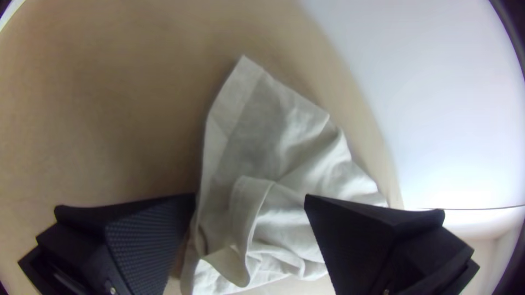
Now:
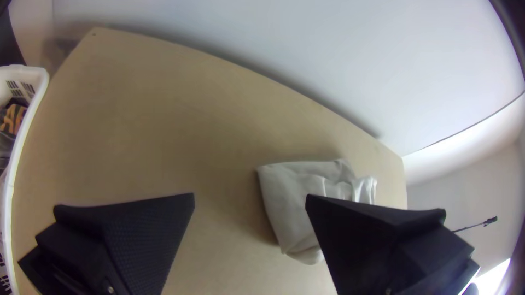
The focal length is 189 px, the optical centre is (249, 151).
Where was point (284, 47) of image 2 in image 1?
[380, 62]
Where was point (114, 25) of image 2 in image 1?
out of view
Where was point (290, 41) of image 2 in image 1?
[390, 60]
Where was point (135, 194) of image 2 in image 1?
hidden
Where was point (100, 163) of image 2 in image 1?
[100, 120]
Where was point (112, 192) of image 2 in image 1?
[112, 193]
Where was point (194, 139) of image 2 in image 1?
hidden
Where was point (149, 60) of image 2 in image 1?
out of view
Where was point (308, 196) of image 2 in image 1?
on the gripper
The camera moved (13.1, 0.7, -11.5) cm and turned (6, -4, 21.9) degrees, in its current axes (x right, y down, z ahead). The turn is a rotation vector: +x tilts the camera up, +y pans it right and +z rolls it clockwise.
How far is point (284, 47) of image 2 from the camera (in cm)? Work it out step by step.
Same point in image 1: (380, 62)
Lens distortion: too large to triangulate
Estimated depth ≈ 42.5 cm
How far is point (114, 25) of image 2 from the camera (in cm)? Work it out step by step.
Same point in image 1: out of view, so can't triangulate
Estimated depth ≈ 34.4 cm
